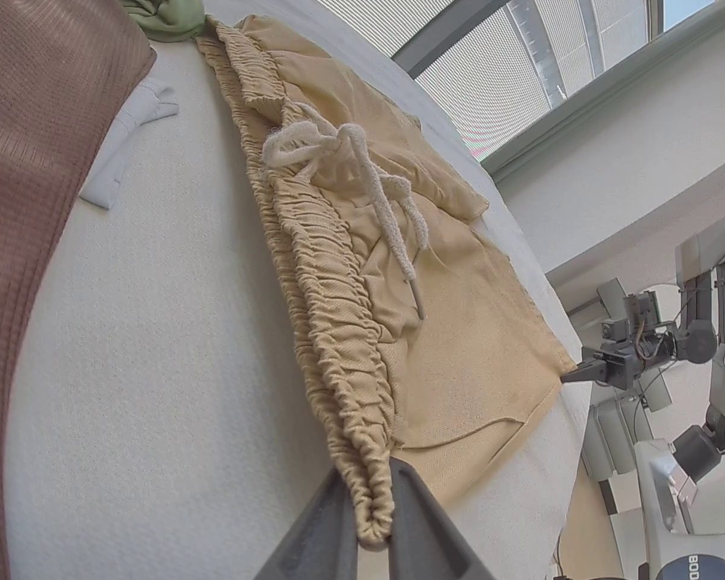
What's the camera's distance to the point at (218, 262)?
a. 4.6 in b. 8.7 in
a.
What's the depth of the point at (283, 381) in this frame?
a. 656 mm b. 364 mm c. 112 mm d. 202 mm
c.
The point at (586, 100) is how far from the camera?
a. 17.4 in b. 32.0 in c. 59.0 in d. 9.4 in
c.
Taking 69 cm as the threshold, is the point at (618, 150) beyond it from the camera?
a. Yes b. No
a.
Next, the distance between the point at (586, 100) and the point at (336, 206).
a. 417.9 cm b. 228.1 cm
b.
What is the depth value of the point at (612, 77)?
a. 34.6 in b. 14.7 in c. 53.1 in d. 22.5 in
c.
